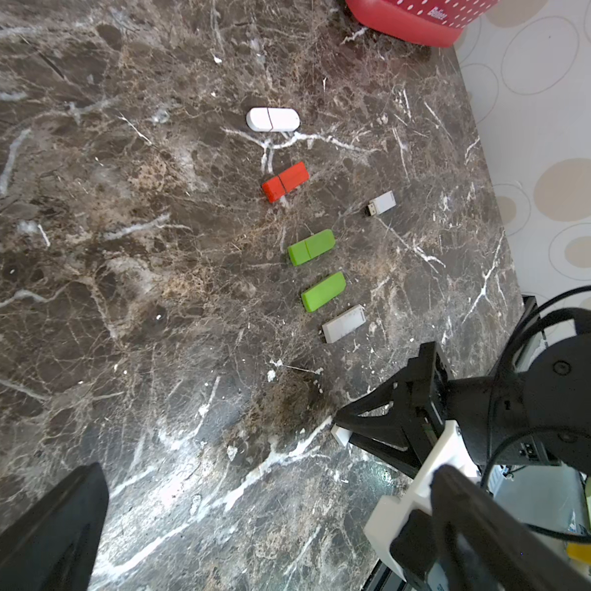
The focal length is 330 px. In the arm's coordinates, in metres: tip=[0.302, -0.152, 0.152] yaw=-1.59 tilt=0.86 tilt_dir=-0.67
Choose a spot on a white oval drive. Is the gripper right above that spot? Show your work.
White oval drive: at (264, 117)
Going straight down, the gripper lands at: (134, 415)
Error right in the image ≈ 0.093 m
Error up in the image ≈ 0.231 m
Image right, in the arm's axes = (cos(yaw), sin(yaw)) = (cos(-1.59), sin(-1.59)) = (-0.019, -1.000)
Image up, in the arm's axes = (-sin(yaw), cos(yaw)) = (1.000, -0.019)
Move = error right × image right + error up × image up = 0.093 × (-0.019, -1.000) + 0.231 × (1.000, -0.019) = (0.229, -0.097) m
New position = tip + move = (0.302, -0.152) + (0.229, -0.097) = (0.531, -0.249) m
Distance to move = √(0.229² + (-0.097)²) = 0.249 m
Lined up (within 0.02 m)? 0.249 ≥ 0.02, so no
